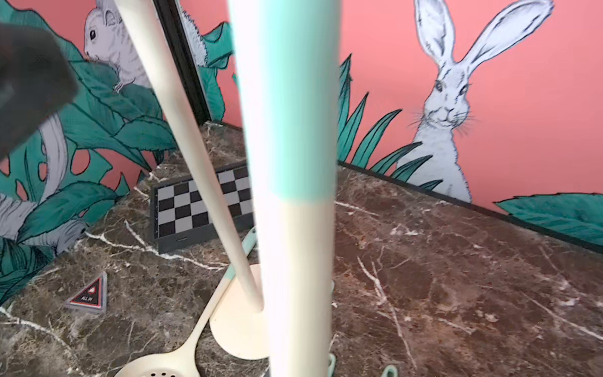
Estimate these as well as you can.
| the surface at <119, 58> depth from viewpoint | 64.0 cm |
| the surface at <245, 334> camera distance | 44.3 cm |
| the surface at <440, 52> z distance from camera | 50.1 cm |
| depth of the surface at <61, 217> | 60.6 cm |
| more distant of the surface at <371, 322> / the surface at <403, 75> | The surface at <403, 75> |
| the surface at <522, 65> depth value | 46.0 cm |
